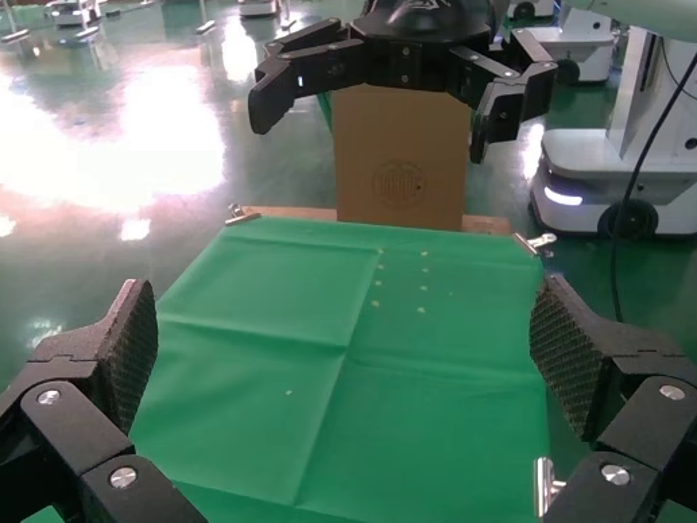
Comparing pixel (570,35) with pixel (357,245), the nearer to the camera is pixel (357,245).
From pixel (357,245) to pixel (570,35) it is 3.274 metres.
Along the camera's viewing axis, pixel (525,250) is 1.081 metres out.
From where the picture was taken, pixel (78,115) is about 3.552 metres away.
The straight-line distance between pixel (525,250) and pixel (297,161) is 2.164 metres.
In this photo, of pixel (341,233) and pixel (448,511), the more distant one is pixel (341,233).
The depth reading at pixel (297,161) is 3.099 metres.
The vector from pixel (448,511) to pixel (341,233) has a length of 0.583 metres.
